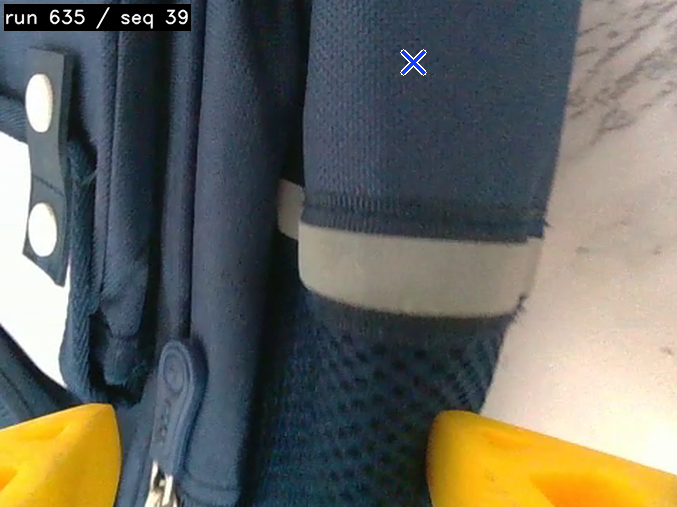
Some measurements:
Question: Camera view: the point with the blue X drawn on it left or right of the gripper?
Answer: right

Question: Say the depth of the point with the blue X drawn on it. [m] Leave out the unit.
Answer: 0.07

